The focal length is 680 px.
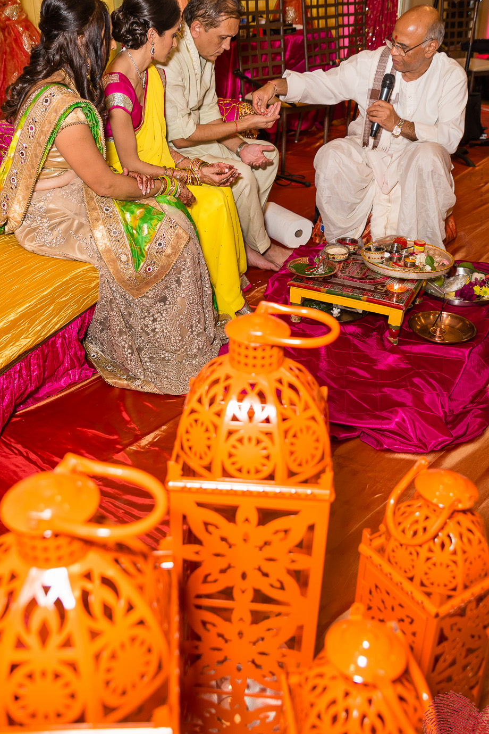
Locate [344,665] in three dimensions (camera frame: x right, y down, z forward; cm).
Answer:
(11, 33, 78)

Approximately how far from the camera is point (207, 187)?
269 centimetres

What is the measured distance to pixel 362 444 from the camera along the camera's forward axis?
2.21 m

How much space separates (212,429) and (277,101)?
8.97ft

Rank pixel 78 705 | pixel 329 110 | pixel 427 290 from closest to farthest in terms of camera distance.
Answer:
pixel 78 705
pixel 427 290
pixel 329 110

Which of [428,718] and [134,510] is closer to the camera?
[428,718]

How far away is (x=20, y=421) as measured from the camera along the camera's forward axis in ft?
7.35

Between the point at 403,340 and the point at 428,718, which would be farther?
the point at 403,340

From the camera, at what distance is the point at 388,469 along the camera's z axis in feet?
6.86

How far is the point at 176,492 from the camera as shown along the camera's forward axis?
103 cm

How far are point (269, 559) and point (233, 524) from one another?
3.5 inches

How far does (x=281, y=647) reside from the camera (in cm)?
116

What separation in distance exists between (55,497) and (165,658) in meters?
0.23

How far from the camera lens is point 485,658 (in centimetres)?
123

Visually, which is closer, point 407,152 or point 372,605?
point 372,605

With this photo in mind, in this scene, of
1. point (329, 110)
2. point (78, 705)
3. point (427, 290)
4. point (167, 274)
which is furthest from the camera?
point (329, 110)

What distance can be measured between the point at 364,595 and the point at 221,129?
2501mm

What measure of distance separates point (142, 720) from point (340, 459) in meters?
1.28

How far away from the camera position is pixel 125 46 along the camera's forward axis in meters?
2.51

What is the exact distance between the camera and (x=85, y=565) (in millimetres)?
723

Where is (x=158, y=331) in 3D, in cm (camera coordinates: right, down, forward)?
(-30, -13, 240)

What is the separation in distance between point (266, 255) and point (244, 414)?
2358 mm

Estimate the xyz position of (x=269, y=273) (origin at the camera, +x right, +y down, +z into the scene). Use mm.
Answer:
(120, -452, 3247)
